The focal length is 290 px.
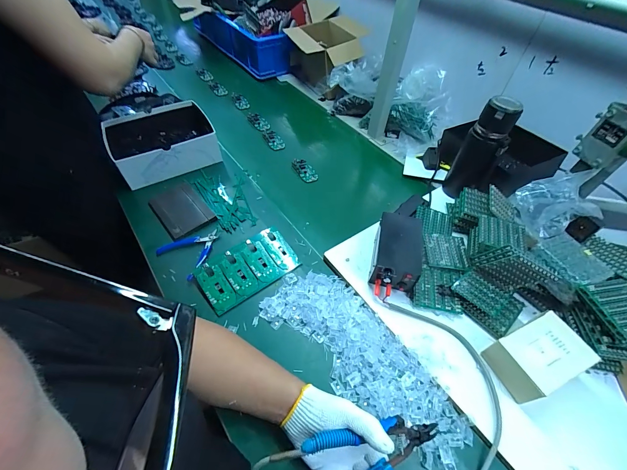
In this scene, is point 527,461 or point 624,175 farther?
point 624,175

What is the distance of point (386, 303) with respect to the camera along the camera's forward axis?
54.0 centimetres

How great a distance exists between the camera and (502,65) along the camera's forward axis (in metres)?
0.822

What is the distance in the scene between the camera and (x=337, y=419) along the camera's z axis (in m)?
0.362

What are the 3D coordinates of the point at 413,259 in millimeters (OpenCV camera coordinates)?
(178, 43, 520)

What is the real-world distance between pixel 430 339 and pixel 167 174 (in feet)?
2.206

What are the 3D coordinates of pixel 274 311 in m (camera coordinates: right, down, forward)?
(-0.071, 0.138, 0.528)

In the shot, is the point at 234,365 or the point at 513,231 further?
the point at 513,231

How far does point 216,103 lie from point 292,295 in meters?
0.755

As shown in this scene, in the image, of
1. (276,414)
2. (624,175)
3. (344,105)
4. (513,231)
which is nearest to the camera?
(276,414)

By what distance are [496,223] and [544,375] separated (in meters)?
0.288

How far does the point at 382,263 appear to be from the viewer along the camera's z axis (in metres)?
0.521

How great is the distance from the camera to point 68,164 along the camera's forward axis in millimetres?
597

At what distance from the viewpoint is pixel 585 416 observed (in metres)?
0.445

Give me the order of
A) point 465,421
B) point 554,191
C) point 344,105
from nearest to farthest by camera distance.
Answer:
1. point 465,421
2. point 554,191
3. point 344,105

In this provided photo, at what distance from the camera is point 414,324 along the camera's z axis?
52.3 centimetres

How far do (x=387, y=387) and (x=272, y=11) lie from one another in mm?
1090

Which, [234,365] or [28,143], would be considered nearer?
[234,365]

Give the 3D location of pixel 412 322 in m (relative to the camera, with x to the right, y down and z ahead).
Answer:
(0.176, 0.156, 0.525)

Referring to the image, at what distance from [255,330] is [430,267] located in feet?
1.167

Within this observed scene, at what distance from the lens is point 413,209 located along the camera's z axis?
0.672 metres

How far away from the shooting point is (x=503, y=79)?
0.837 metres

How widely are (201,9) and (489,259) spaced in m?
1.147
